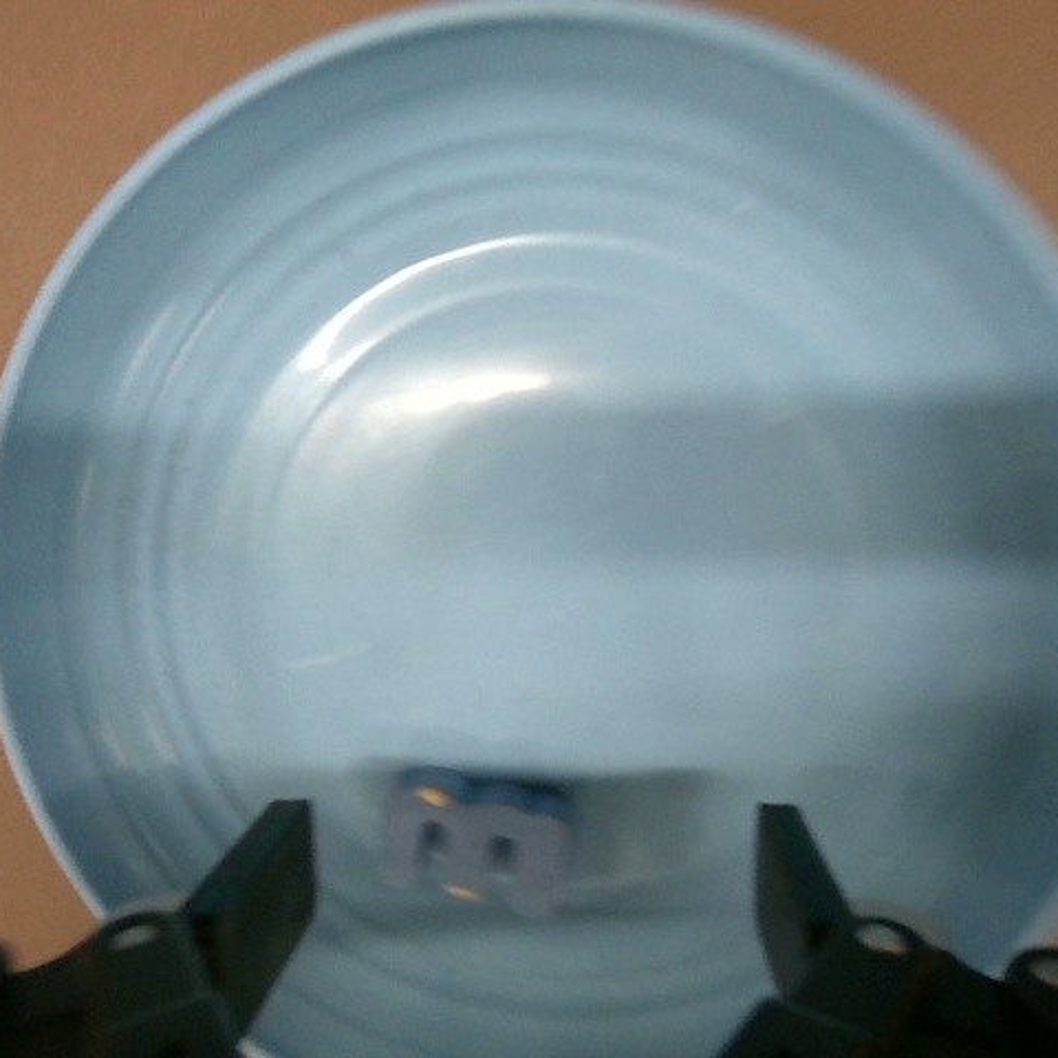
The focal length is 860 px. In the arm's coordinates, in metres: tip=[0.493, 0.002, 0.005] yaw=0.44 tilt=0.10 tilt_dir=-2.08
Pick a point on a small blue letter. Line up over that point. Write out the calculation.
Small blue letter: at (474, 840)
Going straight down, the gripper lands at: (533, 859)
Error right in the picture ≈ -0.012 m
Error up in the picture ≈ 0.003 m
Picture right, in the arm's axes = (cos(yaw), sin(yaw)) = (cos(0.44), sin(0.44)) = (0.905, 0.426)
Picture up, in the arm's axes = (-sin(yaw), cos(yaw)) = (-0.426, 0.905)
Move = error right × picture right + error up × picture up = -0.012 × (0.905, 0.426) + 0.003 × (-0.426, 0.905) = (-0.012, -0.002) m
New position = tip + move = (0.493, 0.002) + (-0.012, -0.002) = (0.481, 0.000) m
Length of the move = √((-0.012)² + (-0.002)²) = 0.012 m
Lined up already (within 0.02 m)? 0.012 < 0.02, so yes
